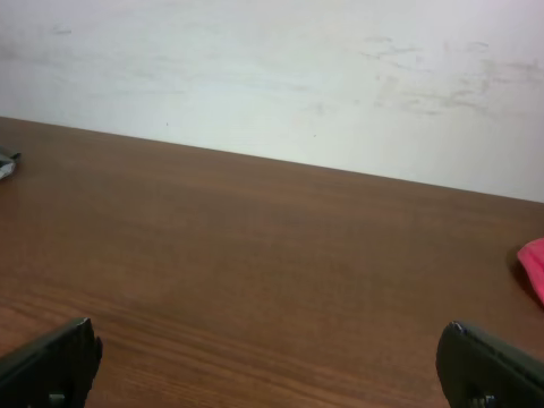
| the point at (49,49) to the point at (83,333) dist (centimeters) | 72 |
| distance the point at (332,220) to the point at (349,246) (centimeters) | 6 |
| the point at (49,49) depth from viewpoint (centimeters) | 64 |
| farther item, the point at (83,333) vs the point at (73,285) | point at (73,285) |
| depth reading for the point at (349,246) (centimeters) | 43 |
| 3D dist the point at (73,285) to the point at (500,152) (centimeters) | 59 |
